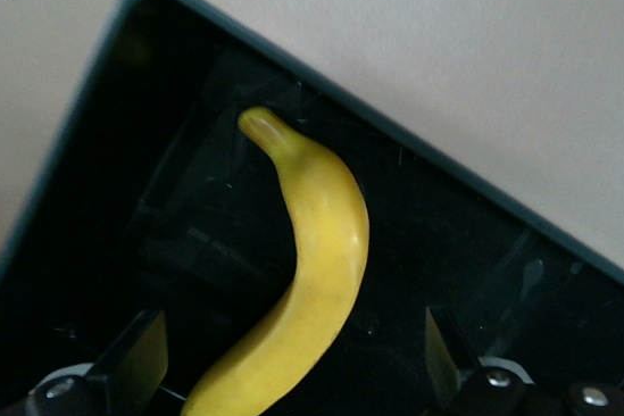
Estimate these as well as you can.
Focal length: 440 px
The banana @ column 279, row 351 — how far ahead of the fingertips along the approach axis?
Roughly 5.6 cm.
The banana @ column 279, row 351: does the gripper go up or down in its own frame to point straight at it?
Down.
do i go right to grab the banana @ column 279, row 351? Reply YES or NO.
NO
